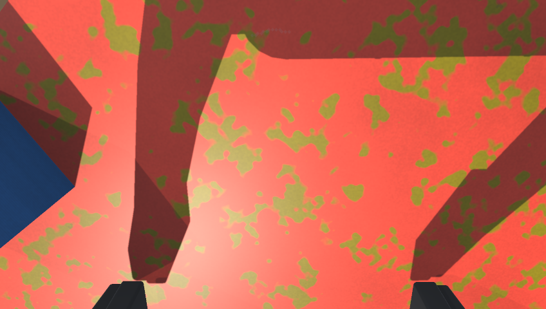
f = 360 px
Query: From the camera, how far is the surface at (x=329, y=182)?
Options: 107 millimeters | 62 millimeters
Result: 107 millimeters
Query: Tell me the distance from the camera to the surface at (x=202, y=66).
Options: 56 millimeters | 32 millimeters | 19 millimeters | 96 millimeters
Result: 96 millimeters
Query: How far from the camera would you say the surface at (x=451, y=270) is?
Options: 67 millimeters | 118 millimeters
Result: 118 millimeters
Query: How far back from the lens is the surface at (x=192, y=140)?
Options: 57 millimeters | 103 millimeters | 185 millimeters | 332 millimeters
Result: 103 millimeters
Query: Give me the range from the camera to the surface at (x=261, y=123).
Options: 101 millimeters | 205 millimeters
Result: 101 millimeters
